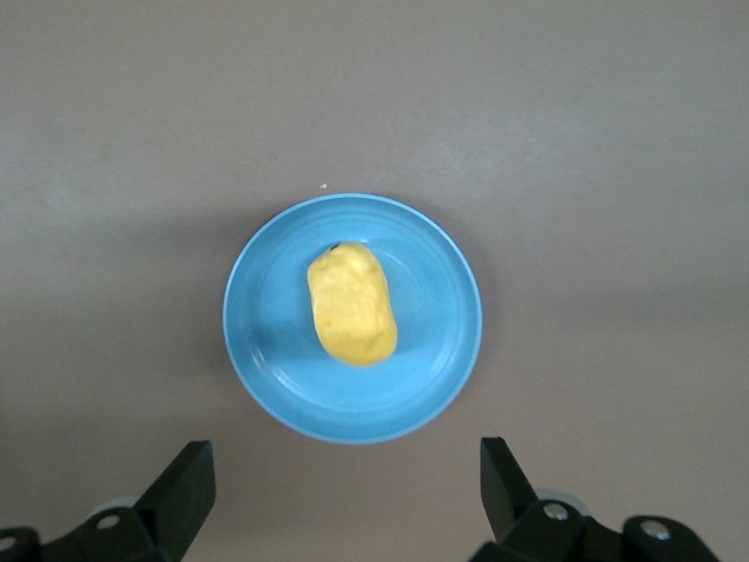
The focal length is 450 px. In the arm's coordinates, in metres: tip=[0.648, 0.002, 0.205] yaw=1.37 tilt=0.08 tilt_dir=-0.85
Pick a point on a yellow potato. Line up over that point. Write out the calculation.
Yellow potato: pixel (355, 322)
Spot straight below the gripper: (370, 327)
Error right in the image ≈ -0.010 m
Error up in the image ≈ 0.004 m
Image right, in the arm's axes = (cos(yaw), sin(yaw)) = (cos(1.37), sin(1.37)) = (0.199, 0.980)
Image up, in the arm's axes = (-sin(yaw), cos(yaw)) = (-0.980, 0.199)
Move = error right × image right + error up × image up = -0.010 × (0.199, 0.980) + 0.004 × (-0.980, 0.199) = (-0.006, -0.009) m
Goal = tip + move = (0.648, 0.002) + (-0.006, -0.009) = (0.642, -0.007) m
Length of the move = √((-0.006)² + (-0.009)²) = 0.011 m
Lined up already (within 0.02 m)? 0.011 < 0.02, so yes
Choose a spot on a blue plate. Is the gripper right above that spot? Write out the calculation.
Blue plate: pixel (331, 401)
Spot straight below the gripper: (370, 327)
Error right in the image ≈ -0.034 m
Error up in the image ≈ -0.072 m
Image right, in the arm's axes = (cos(yaw), sin(yaw)) = (cos(1.37), sin(1.37)) = (0.199, 0.980)
Image up, in the arm's axes = (-sin(yaw), cos(yaw)) = (-0.980, 0.199)
Move = error right × image right + error up × image up = -0.034 × (0.199, 0.980) + (-0.072) × (-0.980, 0.199) = (0.064, -0.048) m
Goal = tip + move = (0.648, 0.002) + (0.064, -0.048) = (0.712, -0.046) m
Length of the move = √(0.064² + (-0.048)²) = 0.080 m
Lined up (within 0.02 m)? 0.080 ≥ 0.02, so no
